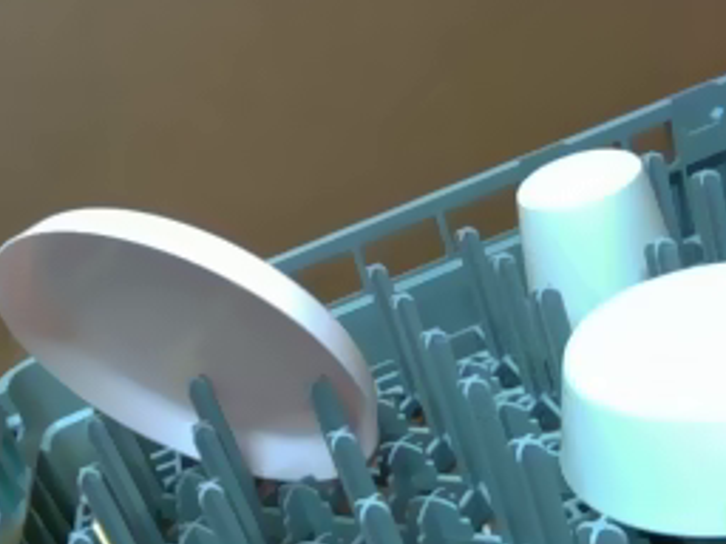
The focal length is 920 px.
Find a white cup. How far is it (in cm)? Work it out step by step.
Location: (591, 219)
Opposite edges: (527, 257), (658, 205)
Apparent size = √((658 - 527)² + (257 - 205)²) = 141 px
Actual size ≈ 6.1 cm
Distance = focal length × actual size / apparent size = 920 × 6.1 / 141 = 39.8 cm
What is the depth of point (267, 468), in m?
0.459
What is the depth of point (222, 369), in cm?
43.6
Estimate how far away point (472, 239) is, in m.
0.489
